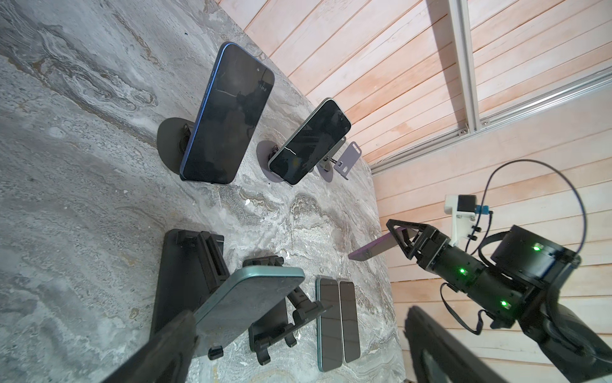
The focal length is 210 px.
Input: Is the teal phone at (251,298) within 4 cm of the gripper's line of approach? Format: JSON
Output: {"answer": false}
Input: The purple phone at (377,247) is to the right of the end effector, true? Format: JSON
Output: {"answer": true}
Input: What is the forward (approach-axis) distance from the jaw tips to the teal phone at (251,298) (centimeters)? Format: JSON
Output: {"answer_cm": 5.2}
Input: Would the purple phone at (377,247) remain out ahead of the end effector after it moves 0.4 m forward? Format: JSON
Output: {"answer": false}
